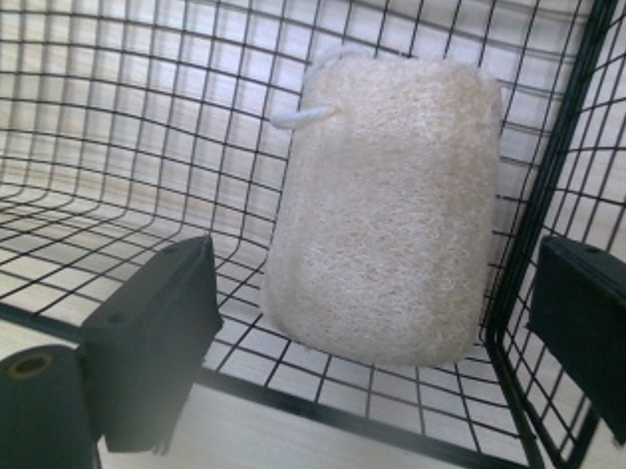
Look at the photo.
how far away is the loofah sponge at (x=382, y=219) from the camera in this shot
Roughly is fine. Spell it out.
=> eleven centimetres
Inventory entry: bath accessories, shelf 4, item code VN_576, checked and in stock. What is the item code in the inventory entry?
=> The item code is VN_576.
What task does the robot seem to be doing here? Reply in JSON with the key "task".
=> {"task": "picking up a loofah from a wire basket or placing it there"}
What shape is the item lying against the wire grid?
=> It is roughly a rectangle with rounded corners.
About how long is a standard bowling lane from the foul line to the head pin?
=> It is 60 feet long, or about 18.3 metres.
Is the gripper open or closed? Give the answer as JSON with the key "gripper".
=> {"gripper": "open"}
